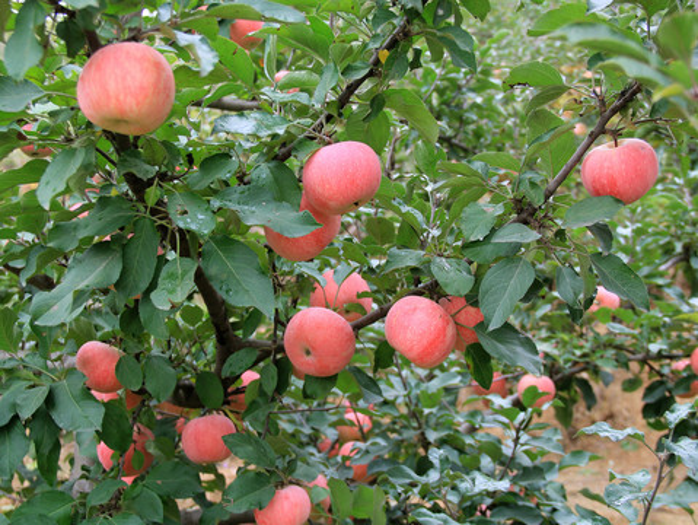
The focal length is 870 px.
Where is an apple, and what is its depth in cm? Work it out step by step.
Pixel: (127, 88)
Edge pixels: (77, 85), (174, 91)
Size in pixels = sqrt((174 - 77)**2 + (91 - 85)**2) = 97 px
Real size ~ 7.9 cm
Distance = focal length * real size / size in pixels = 870 * 7.9 / 97 = 70.9 cm
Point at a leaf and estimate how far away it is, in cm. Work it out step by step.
Pixel: (265, 210)
Edge pixels: (219, 193), (316, 228)
Size in pixels = sqrt((316 - 219)**2 + (228 - 193)**2) = 103 px
Real size ~ 9.4 cm
Distance = focal length * real size / size in pixels = 870 * 9.4 / 103 = 79.4 cm
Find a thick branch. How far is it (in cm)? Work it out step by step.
Pixel: (582, 150)
Edge pixels: (520, 222), (637, 83)
Size in pixels = sqrt((637 - 520)**2 + (222 - 83)**2) = 182 px
Real size ~ 17.0 cm
Distance = focal length * real size / size in pixels = 870 * 17.0 / 182 = 81.3 cm
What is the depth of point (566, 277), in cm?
85.1
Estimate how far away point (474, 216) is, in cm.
84.0
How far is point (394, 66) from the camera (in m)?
0.821
